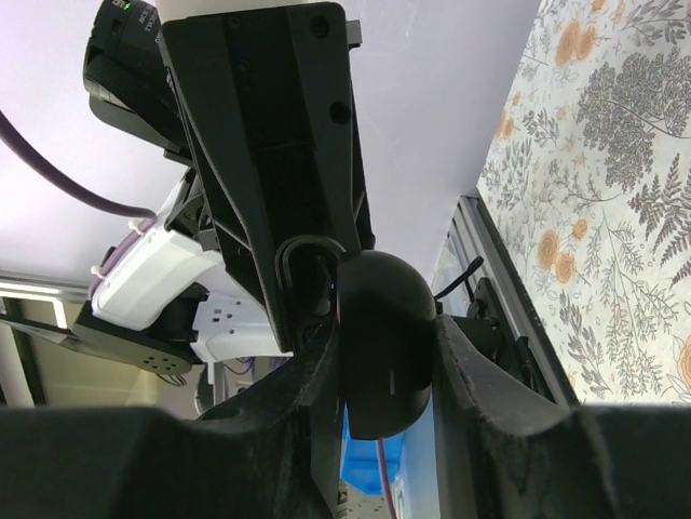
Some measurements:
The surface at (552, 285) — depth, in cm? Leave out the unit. 43.3
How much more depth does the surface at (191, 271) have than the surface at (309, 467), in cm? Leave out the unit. 32.4
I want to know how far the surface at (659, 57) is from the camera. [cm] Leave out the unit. 32.6
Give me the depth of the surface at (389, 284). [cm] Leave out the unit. 12.0
